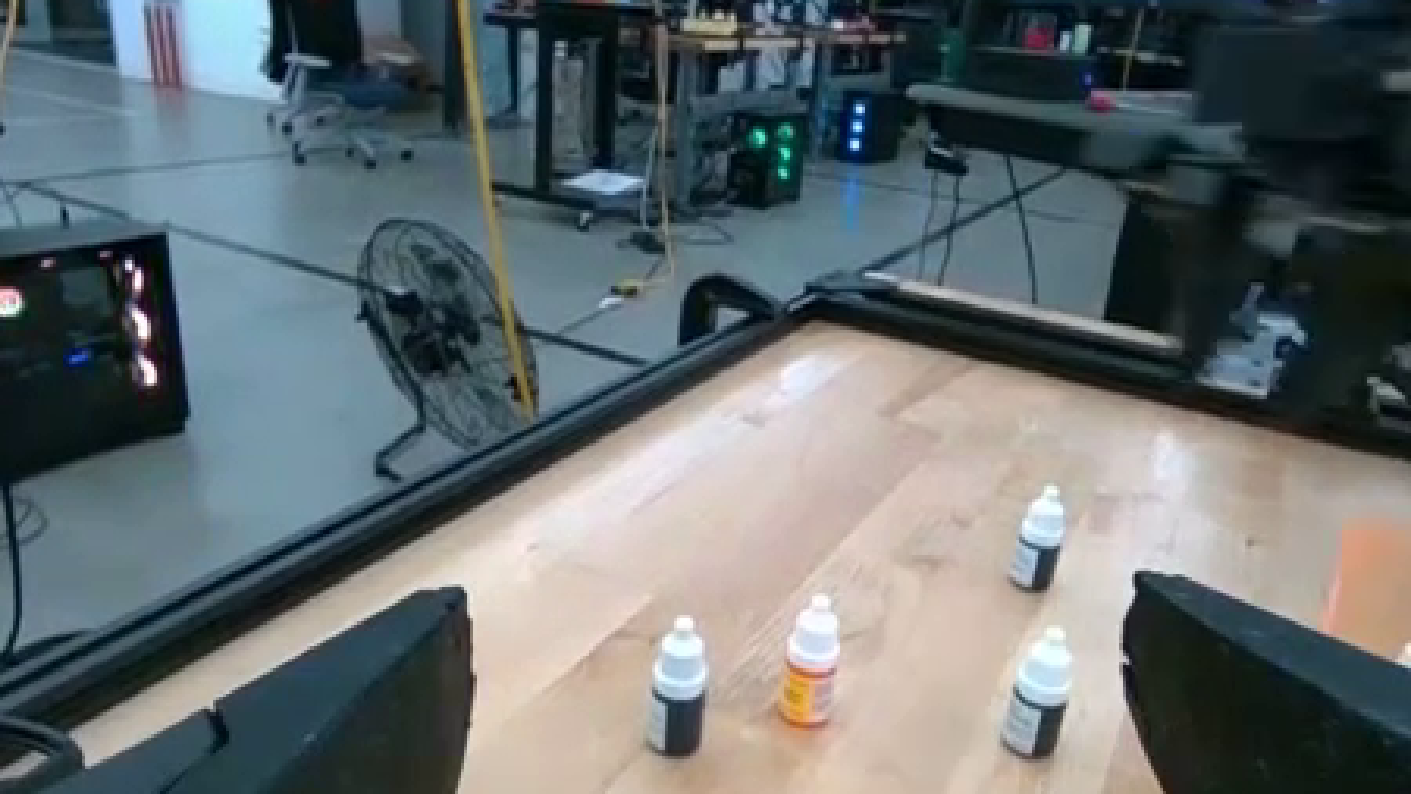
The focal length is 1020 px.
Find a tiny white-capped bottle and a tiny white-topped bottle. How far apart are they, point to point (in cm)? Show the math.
Tiny white-capped bottle: at (1036, 717), depth ≈ 35.8 cm
Tiny white-topped bottle: at (1042, 531), depth ≈ 45.9 cm
Difference in the image plane ≈ 6.6 cm
Depth difference = 45.9 - 35.8 = 10.1 cm
Total distance = √(difference in the image plane² + depth difference²) = √(6.6² + 10.1²) = 12.1 cm
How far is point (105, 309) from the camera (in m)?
2.045
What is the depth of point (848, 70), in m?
4.473
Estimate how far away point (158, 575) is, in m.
1.716
